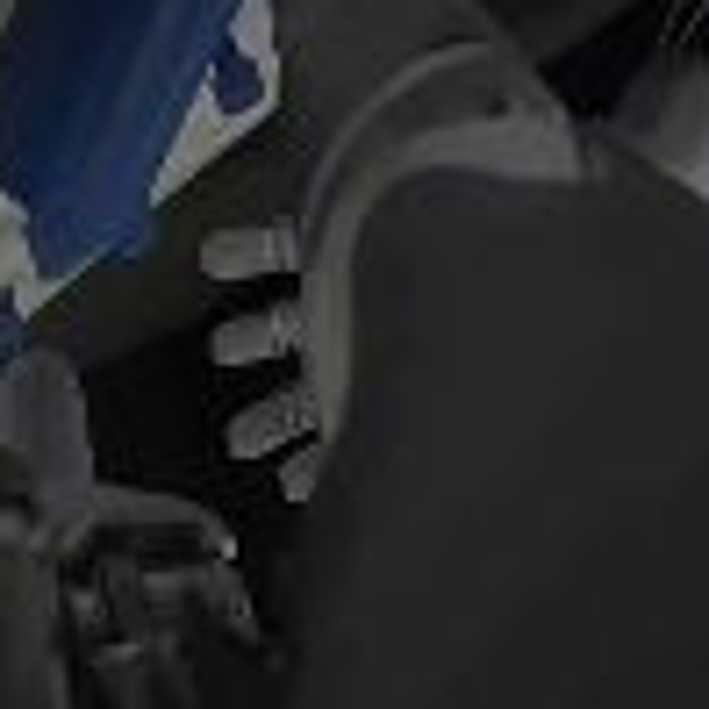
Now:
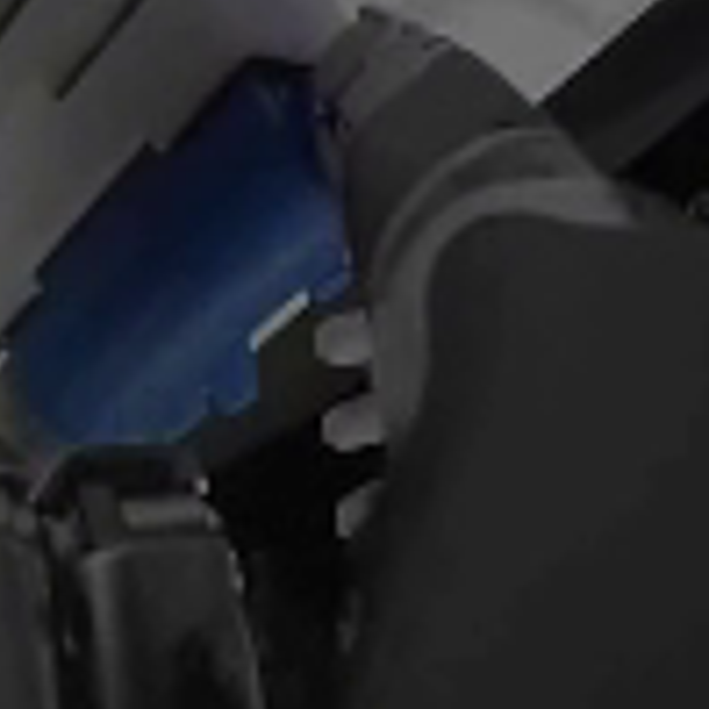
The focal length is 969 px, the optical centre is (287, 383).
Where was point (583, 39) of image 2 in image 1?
out of view
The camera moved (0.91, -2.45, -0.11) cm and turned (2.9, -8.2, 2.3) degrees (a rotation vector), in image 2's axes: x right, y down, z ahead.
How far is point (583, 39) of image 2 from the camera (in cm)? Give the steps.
Same point in image 1: out of view, so can't triangulate
Estimated depth ≈ 27.8 cm
